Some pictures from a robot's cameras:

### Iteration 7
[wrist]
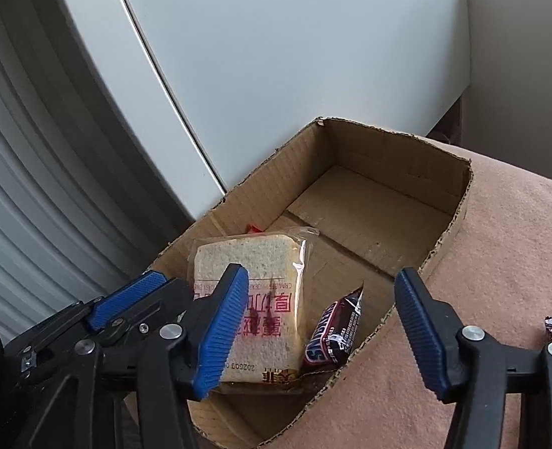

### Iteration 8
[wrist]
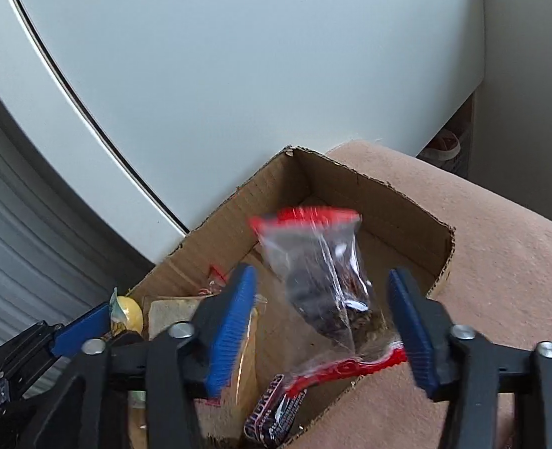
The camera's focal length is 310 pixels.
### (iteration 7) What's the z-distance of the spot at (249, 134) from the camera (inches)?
about 10.9 inches

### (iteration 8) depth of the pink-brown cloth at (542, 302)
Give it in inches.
about 6.2 inches


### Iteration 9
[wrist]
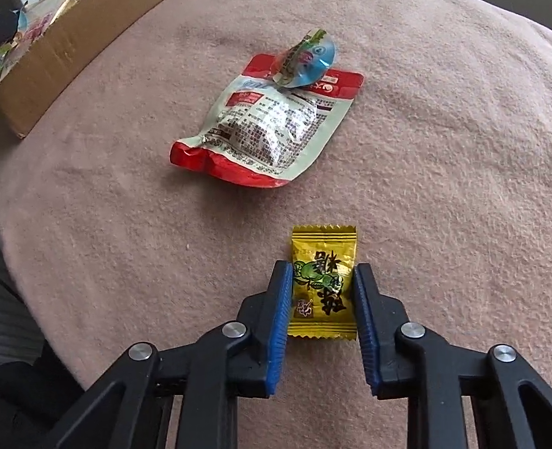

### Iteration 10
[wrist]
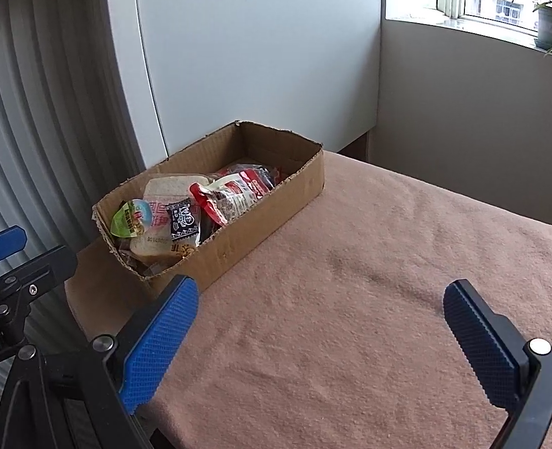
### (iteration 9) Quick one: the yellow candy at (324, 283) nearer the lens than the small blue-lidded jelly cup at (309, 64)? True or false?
true

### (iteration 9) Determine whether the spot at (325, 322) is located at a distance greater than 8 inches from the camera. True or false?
false

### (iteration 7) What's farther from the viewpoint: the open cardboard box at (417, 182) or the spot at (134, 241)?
the spot at (134, 241)

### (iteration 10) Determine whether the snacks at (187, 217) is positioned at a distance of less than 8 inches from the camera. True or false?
false

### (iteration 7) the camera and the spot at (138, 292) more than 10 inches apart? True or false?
false

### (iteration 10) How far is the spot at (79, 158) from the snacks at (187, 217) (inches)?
about 11.0 inches

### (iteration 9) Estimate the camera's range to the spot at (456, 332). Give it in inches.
about 4.3 inches

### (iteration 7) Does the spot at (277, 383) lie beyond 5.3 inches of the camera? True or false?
true

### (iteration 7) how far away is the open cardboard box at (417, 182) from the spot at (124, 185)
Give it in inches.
about 12.8 inches

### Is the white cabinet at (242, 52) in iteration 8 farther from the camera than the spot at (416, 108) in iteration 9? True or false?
true

